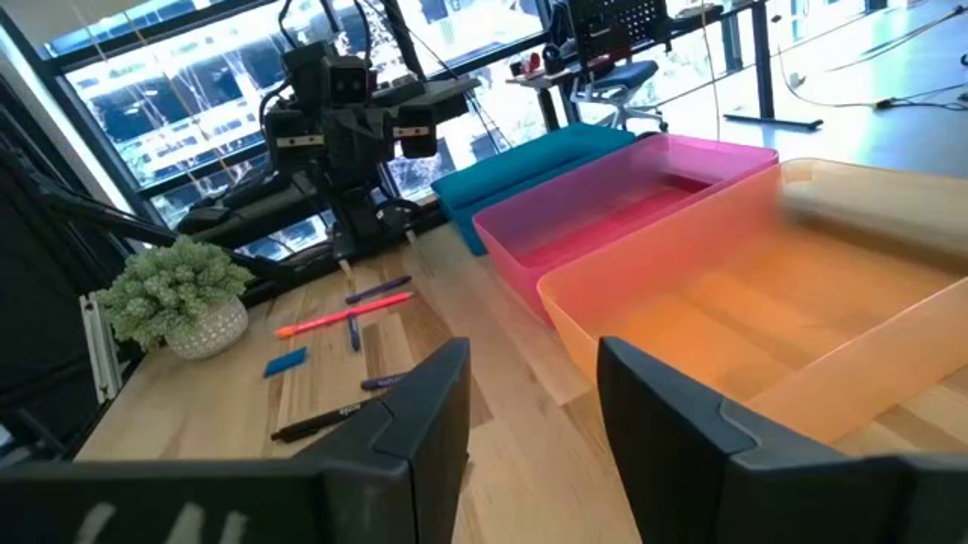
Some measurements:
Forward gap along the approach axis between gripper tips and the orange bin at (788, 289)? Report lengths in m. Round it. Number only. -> 0.25
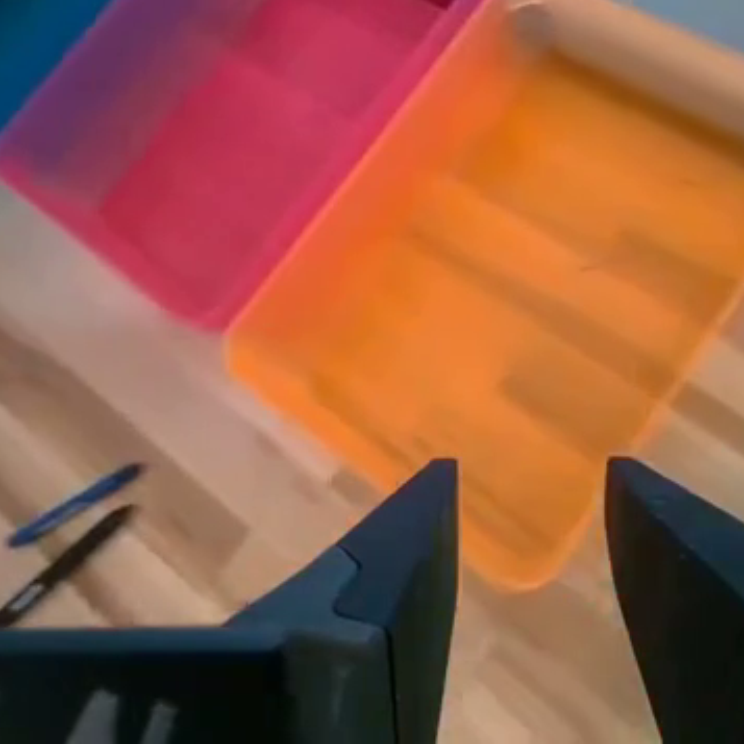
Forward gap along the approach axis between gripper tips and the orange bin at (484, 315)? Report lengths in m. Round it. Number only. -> 0.26
